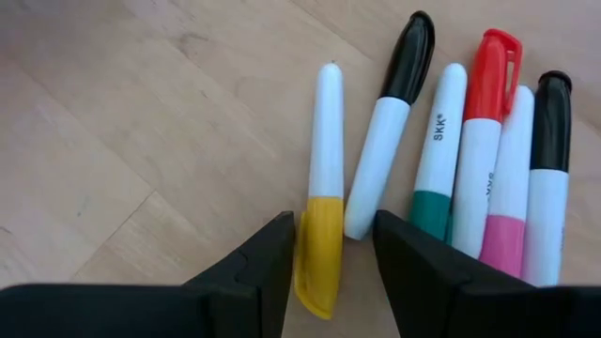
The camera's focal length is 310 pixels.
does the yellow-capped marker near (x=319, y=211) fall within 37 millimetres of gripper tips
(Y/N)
Y
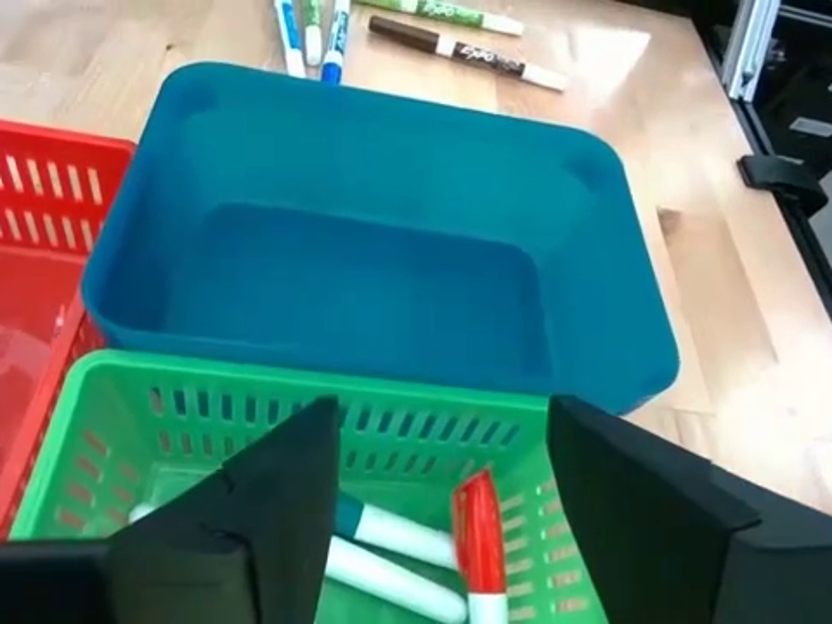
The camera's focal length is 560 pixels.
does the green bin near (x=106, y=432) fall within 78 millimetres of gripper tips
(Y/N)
N
